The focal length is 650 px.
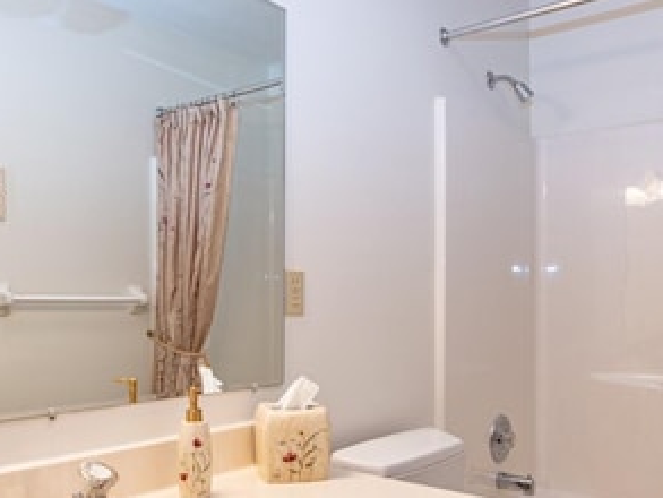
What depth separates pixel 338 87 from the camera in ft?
5.46

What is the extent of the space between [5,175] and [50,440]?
1.43 feet

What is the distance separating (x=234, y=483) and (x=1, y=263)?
0.58 m

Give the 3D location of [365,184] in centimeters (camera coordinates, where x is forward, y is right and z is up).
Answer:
(175, 9, 17)

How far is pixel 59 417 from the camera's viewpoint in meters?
1.06

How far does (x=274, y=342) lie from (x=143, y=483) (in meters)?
0.44

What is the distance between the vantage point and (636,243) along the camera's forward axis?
2.43m

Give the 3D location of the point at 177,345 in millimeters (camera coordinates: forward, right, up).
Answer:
(1257, -301, -189)

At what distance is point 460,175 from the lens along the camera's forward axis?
7.08 feet

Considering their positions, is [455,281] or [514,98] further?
[514,98]

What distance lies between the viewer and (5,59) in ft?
3.45

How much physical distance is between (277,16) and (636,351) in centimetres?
179

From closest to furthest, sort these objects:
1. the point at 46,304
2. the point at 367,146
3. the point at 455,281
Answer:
the point at 46,304
the point at 367,146
the point at 455,281

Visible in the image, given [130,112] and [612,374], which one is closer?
[130,112]

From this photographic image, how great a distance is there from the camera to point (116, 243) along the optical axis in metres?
1.18

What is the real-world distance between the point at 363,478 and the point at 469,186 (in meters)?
1.21

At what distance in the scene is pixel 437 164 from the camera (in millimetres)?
2048

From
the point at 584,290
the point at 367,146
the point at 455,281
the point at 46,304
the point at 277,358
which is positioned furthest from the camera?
the point at 584,290

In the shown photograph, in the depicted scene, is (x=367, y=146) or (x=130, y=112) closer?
(x=130, y=112)

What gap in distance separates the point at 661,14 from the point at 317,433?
205 cm

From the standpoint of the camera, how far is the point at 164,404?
4.00ft

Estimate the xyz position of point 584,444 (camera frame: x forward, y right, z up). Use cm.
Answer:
(246, 96, -74)

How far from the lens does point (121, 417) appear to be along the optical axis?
1.15m
